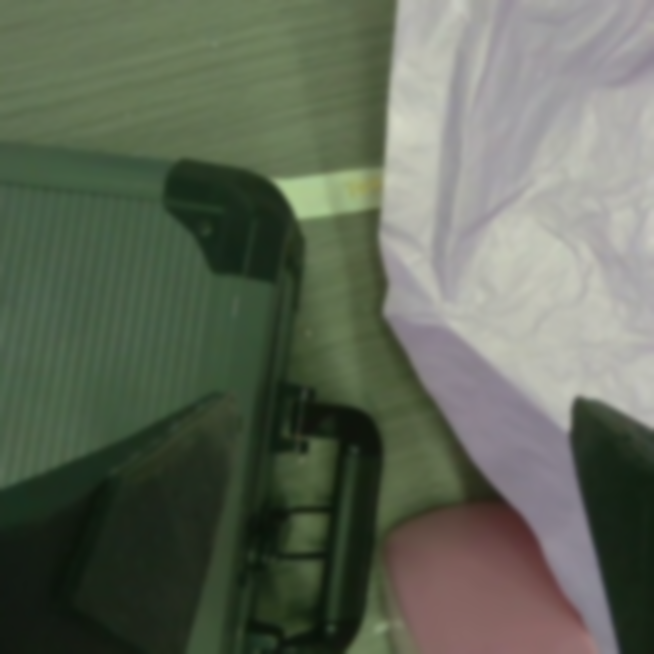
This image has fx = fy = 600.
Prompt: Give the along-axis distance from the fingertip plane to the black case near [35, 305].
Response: About 0.082m.

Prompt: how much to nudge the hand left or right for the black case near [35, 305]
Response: 0.150m left.

